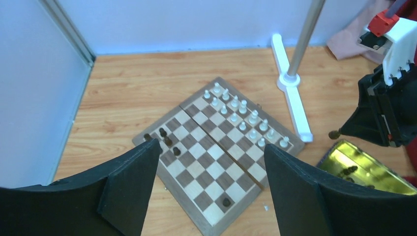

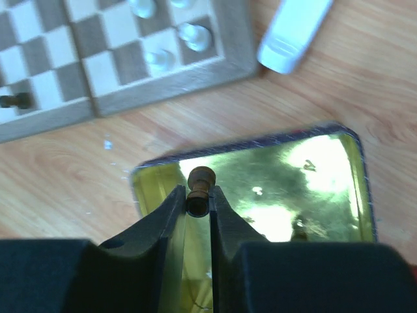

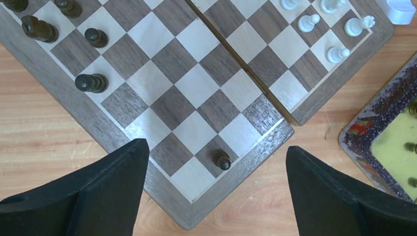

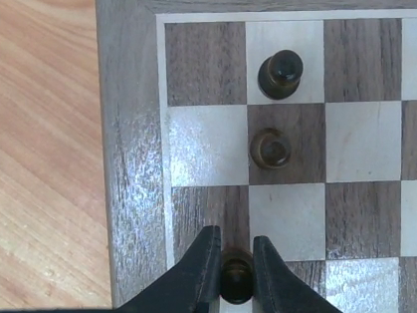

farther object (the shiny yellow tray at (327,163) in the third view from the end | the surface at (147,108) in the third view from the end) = the surface at (147,108) in the third view from the end
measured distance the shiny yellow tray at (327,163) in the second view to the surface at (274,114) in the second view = 5.9 centimetres
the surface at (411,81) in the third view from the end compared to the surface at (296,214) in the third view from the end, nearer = the surface at (411,81) in the third view from the end
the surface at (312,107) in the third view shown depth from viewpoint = 29.1 centimetres
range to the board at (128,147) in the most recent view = 16.7 centimetres
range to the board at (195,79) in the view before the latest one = 27.4 centimetres
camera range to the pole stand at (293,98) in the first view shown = 55.3 centimetres
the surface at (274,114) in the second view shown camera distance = 23.4 centimetres
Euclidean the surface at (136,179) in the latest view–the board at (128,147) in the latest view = 1.2 centimetres
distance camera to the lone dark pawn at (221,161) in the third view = 26.0 centimetres
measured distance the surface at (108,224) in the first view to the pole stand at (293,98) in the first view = 54.5 centimetres
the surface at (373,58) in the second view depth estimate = 20.6 centimetres
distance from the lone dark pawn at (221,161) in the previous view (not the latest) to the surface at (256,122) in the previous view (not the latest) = 5.3 centimetres
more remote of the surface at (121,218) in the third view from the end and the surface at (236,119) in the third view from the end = the surface at (121,218) in the third view from the end
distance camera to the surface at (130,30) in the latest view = 16.6 centimetres
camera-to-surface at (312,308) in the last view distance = 8.0 centimetres
